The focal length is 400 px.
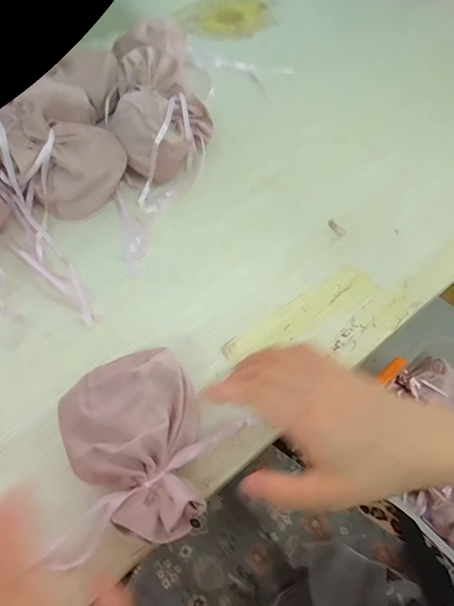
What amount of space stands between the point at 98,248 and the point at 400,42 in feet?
2.539

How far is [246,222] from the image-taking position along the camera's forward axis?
0.479 m

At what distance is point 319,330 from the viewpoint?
398mm

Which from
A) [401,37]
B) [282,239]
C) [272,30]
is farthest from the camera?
[401,37]

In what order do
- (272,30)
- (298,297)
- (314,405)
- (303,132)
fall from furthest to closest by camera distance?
1. (272,30)
2. (303,132)
3. (298,297)
4. (314,405)

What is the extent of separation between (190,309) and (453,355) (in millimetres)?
713

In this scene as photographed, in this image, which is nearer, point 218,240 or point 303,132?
point 218,240

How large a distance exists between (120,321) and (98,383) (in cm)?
11.6

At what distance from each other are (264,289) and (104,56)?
0.382 meters

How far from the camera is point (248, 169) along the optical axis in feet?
1.689

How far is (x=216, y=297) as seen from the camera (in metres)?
0.423

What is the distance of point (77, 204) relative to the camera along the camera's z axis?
0.452 metres

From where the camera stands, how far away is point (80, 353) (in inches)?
15.05

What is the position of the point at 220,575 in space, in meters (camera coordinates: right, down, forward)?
(-0.007, 0.319, 0.471)

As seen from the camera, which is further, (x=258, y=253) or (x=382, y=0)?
(x=382, y=0)

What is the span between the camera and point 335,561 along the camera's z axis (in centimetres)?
37.1

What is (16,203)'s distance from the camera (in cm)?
45.3

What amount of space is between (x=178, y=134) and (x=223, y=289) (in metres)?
0.208

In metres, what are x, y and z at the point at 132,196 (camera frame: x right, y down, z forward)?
(-0.116, -0.131, 0.494)

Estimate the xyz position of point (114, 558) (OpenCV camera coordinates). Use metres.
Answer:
(-0.082, 0.186, 0.294)

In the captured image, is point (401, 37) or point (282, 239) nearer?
point (282, 239)

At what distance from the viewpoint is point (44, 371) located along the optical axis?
1.231 ft
